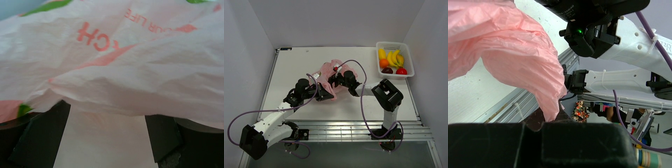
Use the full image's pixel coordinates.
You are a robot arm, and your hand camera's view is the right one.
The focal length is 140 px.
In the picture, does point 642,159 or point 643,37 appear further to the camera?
point 642,159

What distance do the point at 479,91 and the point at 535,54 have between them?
223mm

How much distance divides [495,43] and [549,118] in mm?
69

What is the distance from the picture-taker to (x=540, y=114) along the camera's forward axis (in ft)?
0.323

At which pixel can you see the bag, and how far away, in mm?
[549, 111], 102 mm

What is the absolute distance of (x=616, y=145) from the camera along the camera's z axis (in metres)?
0.031

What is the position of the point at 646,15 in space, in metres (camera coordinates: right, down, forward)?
(0.369, -0.290, 0.559)

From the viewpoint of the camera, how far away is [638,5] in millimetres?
153

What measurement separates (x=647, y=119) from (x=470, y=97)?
31.11 inches

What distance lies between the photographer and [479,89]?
0.901 ft

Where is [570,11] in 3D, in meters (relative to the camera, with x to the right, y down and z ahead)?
(0.017, -0.095, 0.175)

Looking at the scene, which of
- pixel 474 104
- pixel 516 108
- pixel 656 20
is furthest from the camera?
pixel 656 20

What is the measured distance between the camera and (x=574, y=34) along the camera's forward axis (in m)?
0.209

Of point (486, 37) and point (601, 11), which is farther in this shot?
point (601, 11)

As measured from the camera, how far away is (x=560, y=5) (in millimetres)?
164

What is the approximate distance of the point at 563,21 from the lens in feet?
1.914

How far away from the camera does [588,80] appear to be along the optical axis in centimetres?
48.0

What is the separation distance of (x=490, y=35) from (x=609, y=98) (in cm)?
80.4
